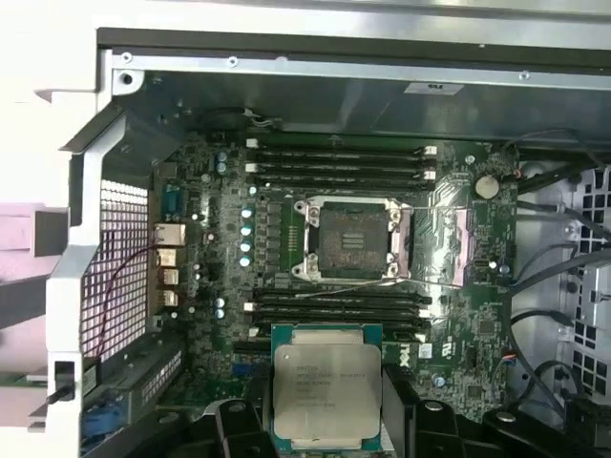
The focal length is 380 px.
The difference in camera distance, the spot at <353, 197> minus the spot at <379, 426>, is 18.1cm.
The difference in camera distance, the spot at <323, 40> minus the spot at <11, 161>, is -16.4cm.
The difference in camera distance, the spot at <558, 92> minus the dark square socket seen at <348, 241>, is -14.3cm.
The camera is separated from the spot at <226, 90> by 23.1cm.
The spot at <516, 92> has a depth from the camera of 19.2cm.
